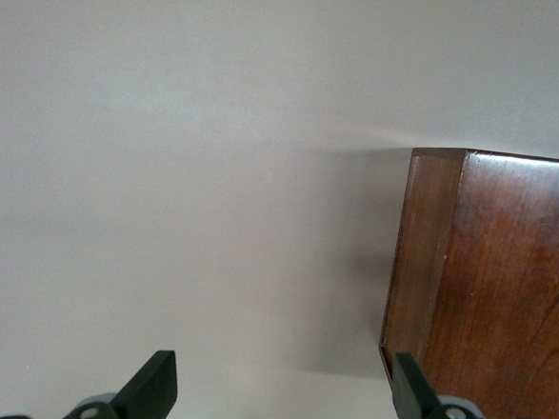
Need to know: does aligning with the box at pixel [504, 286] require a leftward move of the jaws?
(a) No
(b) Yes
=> (a)
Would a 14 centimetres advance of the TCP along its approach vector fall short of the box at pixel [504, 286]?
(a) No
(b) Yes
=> (b)
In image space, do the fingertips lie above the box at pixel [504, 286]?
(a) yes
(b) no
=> (b)
